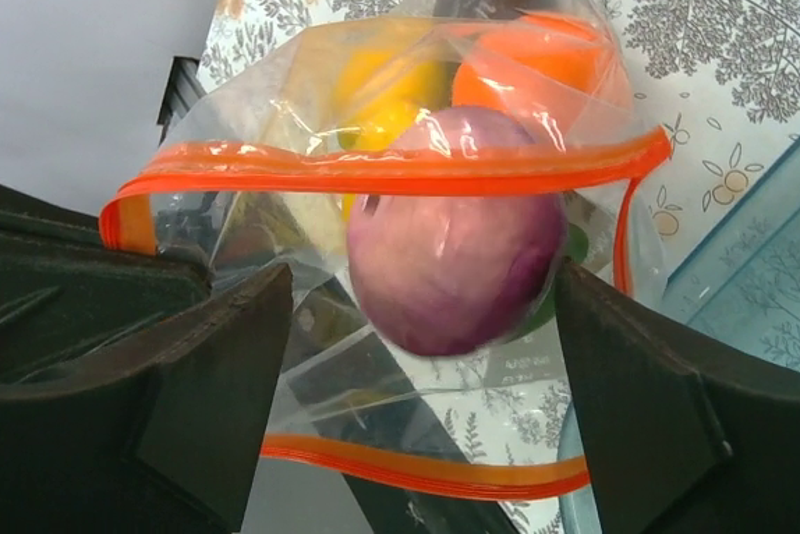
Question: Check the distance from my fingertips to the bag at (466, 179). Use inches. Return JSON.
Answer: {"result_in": 1.7}

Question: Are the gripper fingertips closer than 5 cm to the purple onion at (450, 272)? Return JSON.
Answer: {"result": true}

